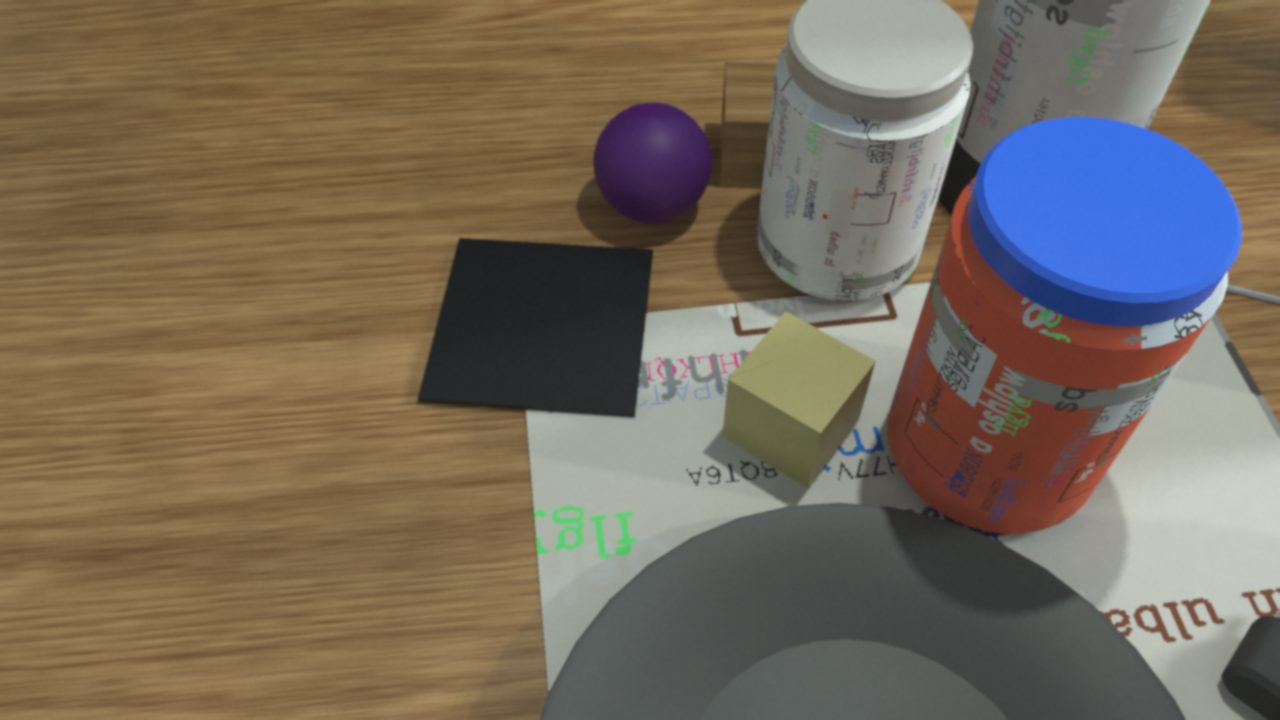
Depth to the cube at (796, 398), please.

41.1cm

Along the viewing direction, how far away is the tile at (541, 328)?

48.2cm

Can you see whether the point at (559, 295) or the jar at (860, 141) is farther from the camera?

the point at (559, 295)

